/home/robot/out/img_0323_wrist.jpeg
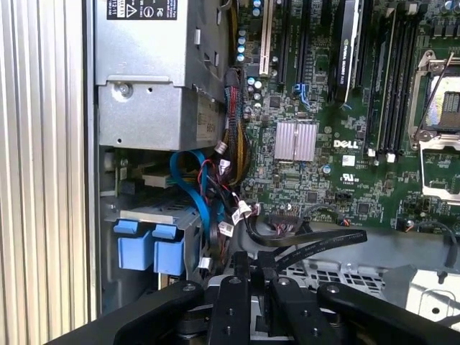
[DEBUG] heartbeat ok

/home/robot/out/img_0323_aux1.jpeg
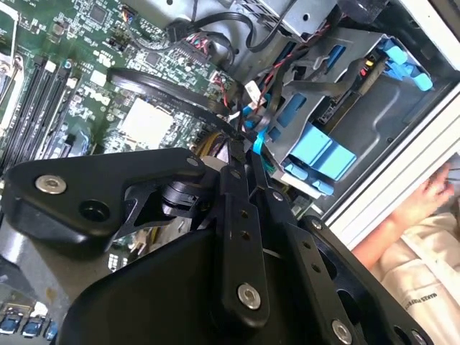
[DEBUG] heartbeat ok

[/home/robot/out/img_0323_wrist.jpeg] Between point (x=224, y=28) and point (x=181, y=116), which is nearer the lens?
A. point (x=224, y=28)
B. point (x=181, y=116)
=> B
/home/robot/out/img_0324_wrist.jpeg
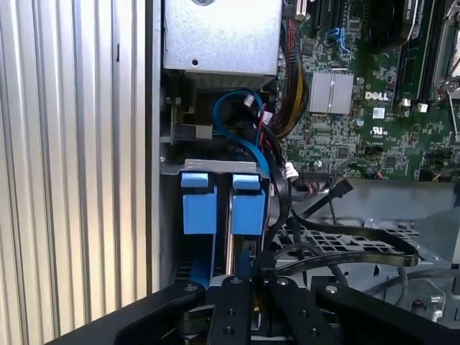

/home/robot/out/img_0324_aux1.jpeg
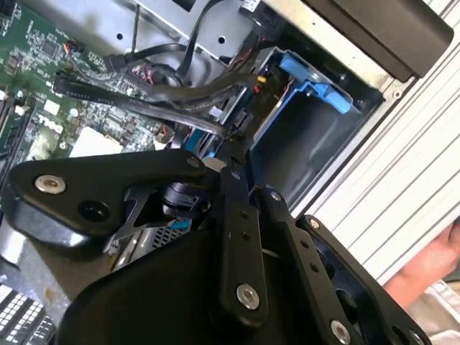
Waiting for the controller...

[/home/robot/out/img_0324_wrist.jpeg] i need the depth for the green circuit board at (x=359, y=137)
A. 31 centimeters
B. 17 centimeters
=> A
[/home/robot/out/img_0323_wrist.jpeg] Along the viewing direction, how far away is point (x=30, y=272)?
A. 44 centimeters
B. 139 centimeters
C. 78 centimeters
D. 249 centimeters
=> A
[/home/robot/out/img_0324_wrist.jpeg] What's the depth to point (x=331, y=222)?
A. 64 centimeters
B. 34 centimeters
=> B
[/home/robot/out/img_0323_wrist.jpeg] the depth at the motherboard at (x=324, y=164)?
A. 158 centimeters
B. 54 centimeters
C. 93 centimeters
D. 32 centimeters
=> D
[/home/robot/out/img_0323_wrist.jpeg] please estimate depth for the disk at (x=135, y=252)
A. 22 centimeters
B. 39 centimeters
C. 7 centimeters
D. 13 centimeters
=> A
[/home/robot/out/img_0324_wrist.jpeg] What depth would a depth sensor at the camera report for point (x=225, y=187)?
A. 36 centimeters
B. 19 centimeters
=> B
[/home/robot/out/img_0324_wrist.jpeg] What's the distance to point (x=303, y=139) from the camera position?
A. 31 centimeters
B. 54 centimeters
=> A
